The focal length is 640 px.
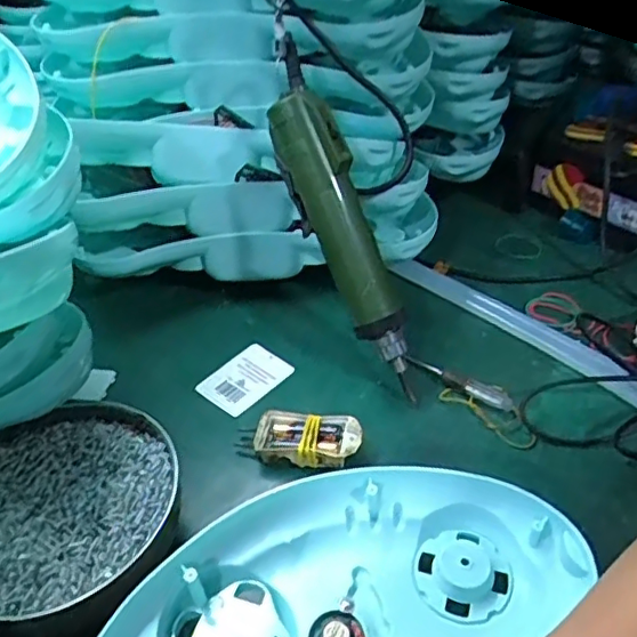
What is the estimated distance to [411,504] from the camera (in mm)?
374

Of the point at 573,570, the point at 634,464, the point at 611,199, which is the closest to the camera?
the point at 573,570

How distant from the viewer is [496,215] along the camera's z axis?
60.8cm

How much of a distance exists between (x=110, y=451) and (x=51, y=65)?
0.33m

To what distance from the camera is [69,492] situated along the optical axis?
0.38 m

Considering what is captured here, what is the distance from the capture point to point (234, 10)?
1.478ft

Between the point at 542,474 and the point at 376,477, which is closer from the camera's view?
the point at 376,477

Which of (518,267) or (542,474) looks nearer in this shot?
(542,474)

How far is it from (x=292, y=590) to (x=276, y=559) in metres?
0.02

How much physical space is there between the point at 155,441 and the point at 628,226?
0.42m

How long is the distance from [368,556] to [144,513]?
0.432 ft

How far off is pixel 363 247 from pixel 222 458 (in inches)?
7.28

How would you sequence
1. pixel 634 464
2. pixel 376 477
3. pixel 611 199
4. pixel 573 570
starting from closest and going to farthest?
pixel 573 570 → pixel 376 477 → pixel 634 464 → pixel 611 199

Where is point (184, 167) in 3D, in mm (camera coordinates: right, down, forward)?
(-108, -121, 511)

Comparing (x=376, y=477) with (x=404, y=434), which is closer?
(x=376, y=477)

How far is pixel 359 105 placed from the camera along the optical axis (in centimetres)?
46.2

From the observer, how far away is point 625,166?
0.51 m

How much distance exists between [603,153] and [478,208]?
0.415 feet

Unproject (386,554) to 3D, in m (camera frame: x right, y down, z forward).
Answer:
(0.039, 0.137, 0.369)

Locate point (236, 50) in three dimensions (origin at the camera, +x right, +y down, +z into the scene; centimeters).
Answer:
(-6.1, -20.1, 47.7)

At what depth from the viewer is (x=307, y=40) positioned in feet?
1.46

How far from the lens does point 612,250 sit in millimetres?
556

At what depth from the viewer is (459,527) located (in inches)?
14.76
